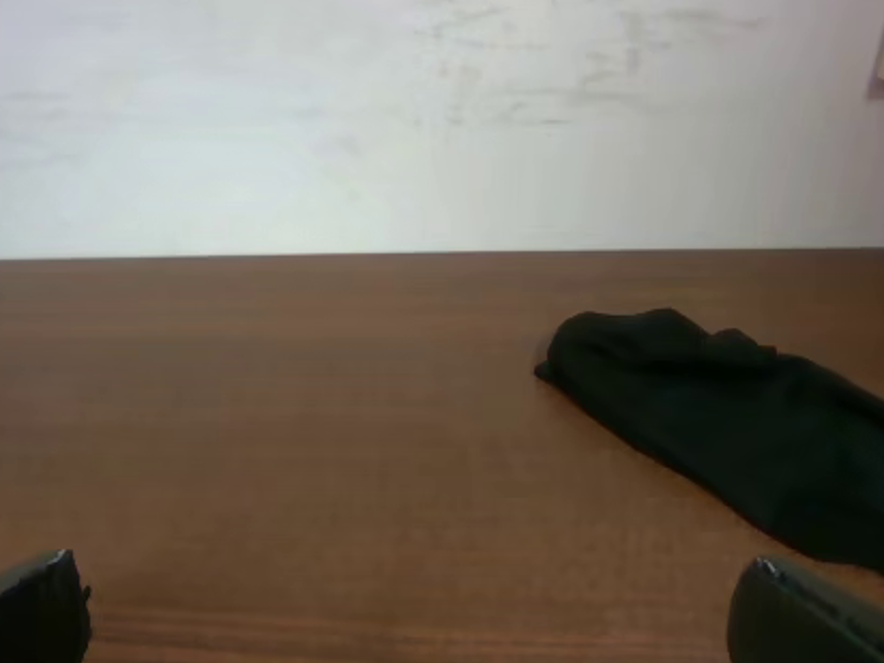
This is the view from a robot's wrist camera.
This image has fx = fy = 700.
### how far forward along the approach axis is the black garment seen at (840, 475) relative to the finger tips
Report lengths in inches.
Approximately 8.0 in.

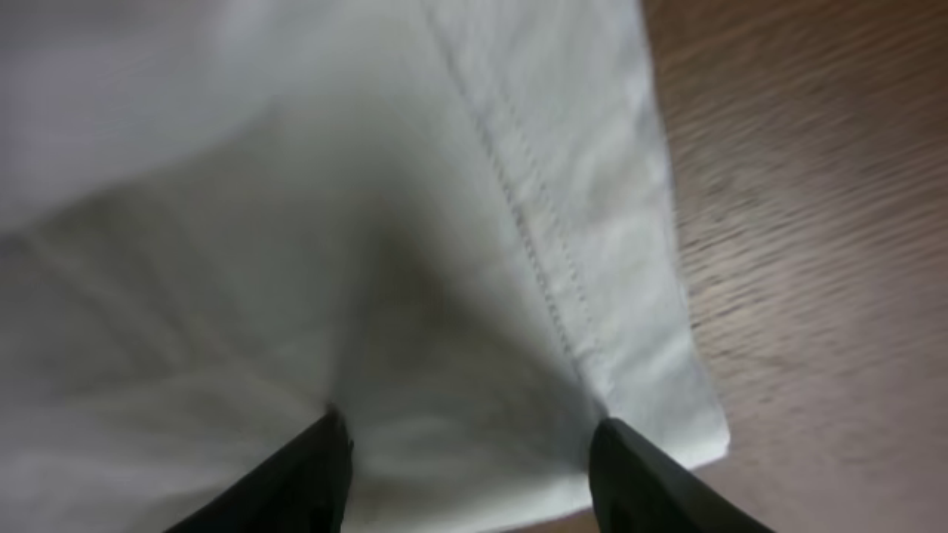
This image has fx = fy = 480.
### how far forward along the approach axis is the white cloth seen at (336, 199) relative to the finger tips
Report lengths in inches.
Approximately 0.5 in.

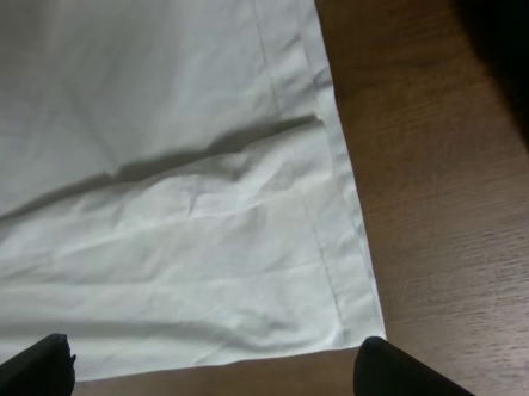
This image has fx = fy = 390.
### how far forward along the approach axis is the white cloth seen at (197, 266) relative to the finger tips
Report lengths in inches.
Approximately 6.4 in.

